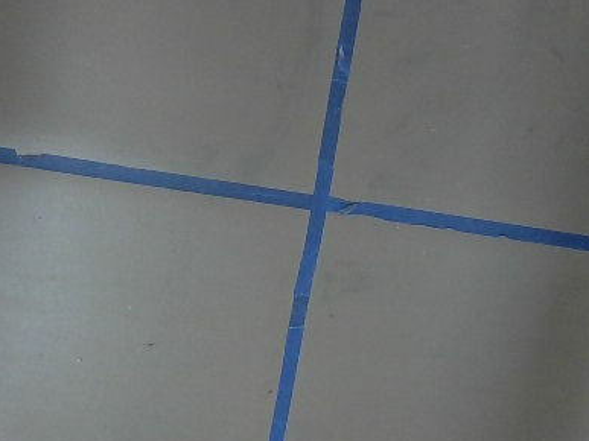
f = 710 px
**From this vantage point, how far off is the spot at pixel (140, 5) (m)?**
0.426

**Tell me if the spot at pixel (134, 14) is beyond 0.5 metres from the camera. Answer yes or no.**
no

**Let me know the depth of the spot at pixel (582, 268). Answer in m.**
0.482

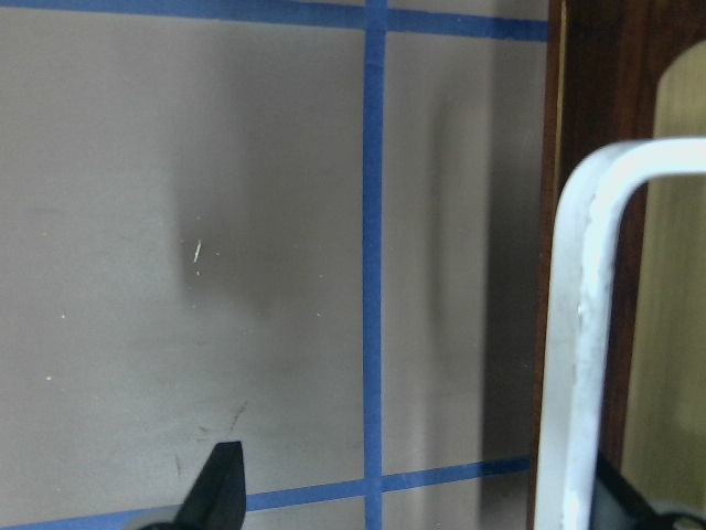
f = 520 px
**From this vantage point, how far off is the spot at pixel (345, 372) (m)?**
0.281

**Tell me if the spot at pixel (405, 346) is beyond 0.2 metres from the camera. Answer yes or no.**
yes

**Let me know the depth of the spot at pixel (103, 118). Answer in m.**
0.225

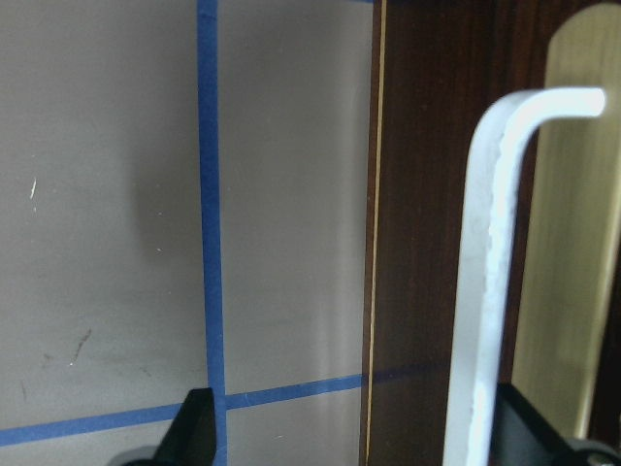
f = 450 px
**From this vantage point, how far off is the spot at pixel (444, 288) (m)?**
0.213

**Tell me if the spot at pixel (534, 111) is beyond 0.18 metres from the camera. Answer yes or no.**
no

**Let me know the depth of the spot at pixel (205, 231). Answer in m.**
0.260

